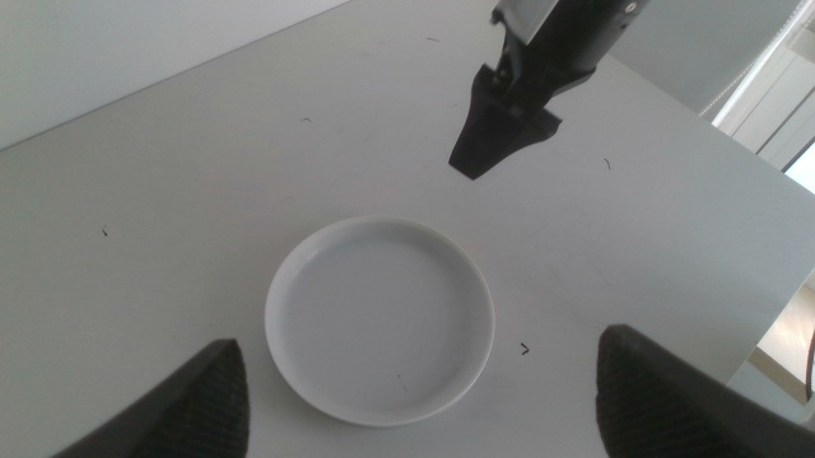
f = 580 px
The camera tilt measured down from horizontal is 52°.
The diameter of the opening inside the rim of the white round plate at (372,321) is 19 centimetres.
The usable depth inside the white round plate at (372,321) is 2 centimetres.
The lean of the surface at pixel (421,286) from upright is 87°.
